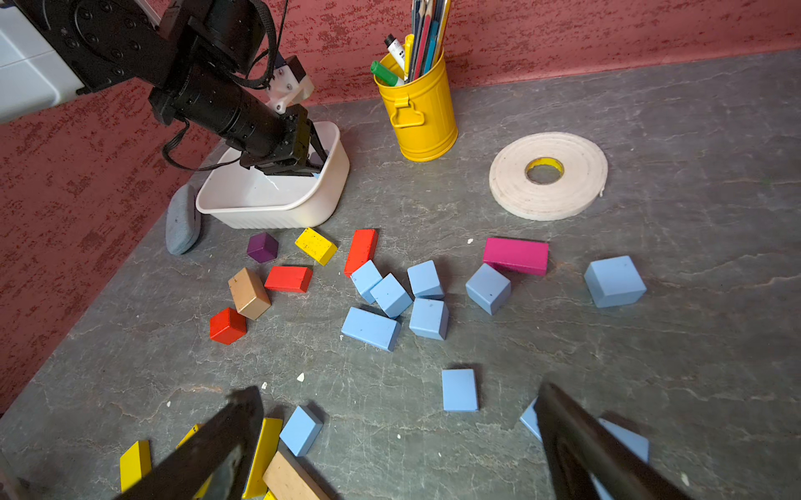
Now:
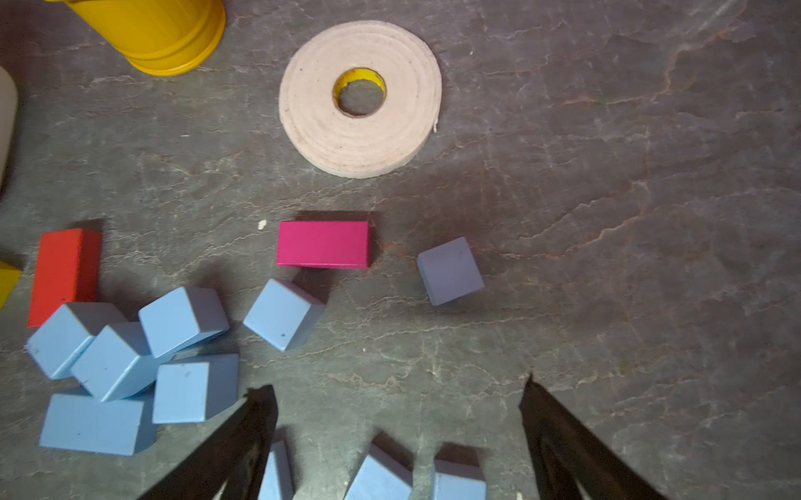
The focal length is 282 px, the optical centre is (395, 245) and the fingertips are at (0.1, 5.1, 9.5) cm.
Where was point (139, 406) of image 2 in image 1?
[394, 324]
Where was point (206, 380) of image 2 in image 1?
[441, 311]
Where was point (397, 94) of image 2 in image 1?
[572, 172]
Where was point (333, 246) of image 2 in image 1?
[522, 255]
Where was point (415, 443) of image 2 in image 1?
[579, 402]
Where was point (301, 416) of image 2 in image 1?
[487, 360]
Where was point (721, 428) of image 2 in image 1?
out of view
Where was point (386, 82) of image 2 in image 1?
[564, 165]
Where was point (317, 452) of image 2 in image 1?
[498, 387]
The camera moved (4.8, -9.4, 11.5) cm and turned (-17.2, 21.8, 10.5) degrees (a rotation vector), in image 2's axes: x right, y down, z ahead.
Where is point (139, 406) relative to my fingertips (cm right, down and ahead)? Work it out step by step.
Match in image 1: (394, 324)
Lens distortion: small
Without the rotation = (394, 324) rotated by (17.2, -21.8, -10.5) degrees = (291, 248)
Shift in y = 248 - 406 = -158 px
Pixels from centre = 248 - 245 = 3 px
Depth = (focal length * move down - pixels from centre * move ahead) / shift = (282 * (-9.4) - 3 * 11.5) / (-158) = (-2650.8 - 34.5) / (-158) = -2685.3 / (-158) = 17.0 cm
Right of the camera ~ -15.5 cm
Down from the camera ~ 9.2 cm
Offset = (right, down, depth) - fingertips = (-15.5, 9.2, 17.0) - (0.1, 5.1, 9.5) = (-15.6, 4.1, 7.5) cm
Is that point where the fingertips would close? no
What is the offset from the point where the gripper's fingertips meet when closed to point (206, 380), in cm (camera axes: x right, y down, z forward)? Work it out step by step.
Match in image 1: (441, 311)
Lens distortion: small
Without the rotation = (441, 311) rotated by (17.2, -21.8, -10.5) degrees = (336, 225)
Shift in y = 225 - 380 = -155 px
Pixels from centre = 225 - 245 = -20 px
Depth = (focal length * move down - pixels from centre * move ahead) / shift = (282 * (-9.4) - (-20) * 11.5) / (-155) = (-2650.8 - (-230)) / (-155) = -2420.8 / (-155) = 15.6 cm
Right of the camera ~ -10.5 cm
Down from the camera ~ 7.0 cm
Offset = (right, down, depth) - fingertips = (-10.5, 7.0, 15.6) - (0.1, 5.1, 9.5) = (-10.6, 1.9, 6.1) cm
Is that point where the fingertips would close? no
